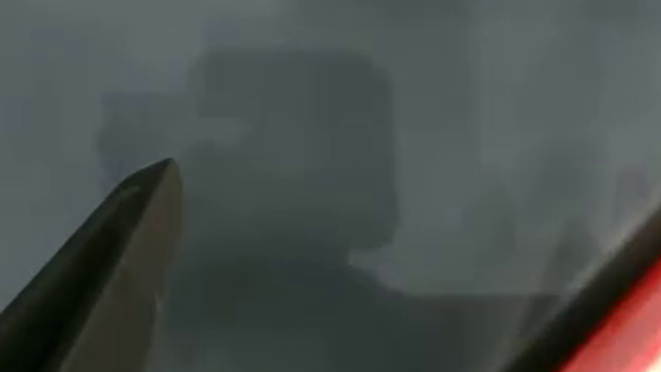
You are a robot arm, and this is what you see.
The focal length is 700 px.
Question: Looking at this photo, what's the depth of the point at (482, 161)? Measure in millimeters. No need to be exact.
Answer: 154

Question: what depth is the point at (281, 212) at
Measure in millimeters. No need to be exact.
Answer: 154

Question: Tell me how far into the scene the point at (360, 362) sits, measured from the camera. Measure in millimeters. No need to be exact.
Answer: 144

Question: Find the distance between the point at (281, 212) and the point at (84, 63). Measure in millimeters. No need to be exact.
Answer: 58

